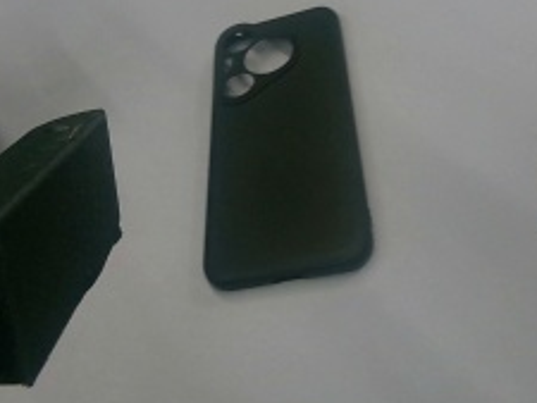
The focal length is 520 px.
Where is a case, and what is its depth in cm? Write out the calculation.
Position in the image: (287, 146)
Edge pixels: (211, 159), (357, 136)
Apparent size = sqrt((357 - 211)^2 + (159 - 136)^2) = 148 px
Real size ≈ 7.6 cm
Distance from the camera = focal length * real size / apparent size = 520 * 7.6 / 148 = 26.7 cm
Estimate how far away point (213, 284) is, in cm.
23.1
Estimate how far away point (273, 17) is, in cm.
33.3
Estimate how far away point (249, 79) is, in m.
0.293
